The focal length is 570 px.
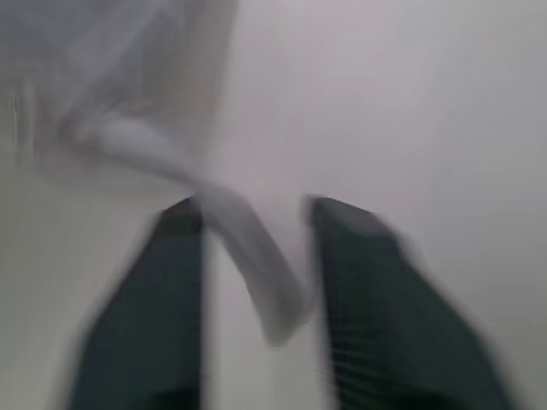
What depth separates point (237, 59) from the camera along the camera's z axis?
169mm

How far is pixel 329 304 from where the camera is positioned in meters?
0.08

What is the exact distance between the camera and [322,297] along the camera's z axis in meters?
0.08

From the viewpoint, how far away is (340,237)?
0.270 feet
